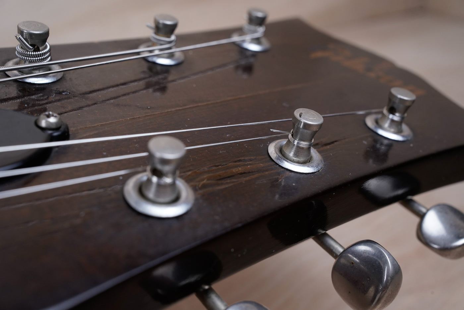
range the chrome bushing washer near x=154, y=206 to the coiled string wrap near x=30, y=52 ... 5.6 cm.
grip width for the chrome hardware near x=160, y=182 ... 1.2 cm.
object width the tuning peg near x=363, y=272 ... 1.5 cm.
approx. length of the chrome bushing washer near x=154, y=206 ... 1.4 cm.
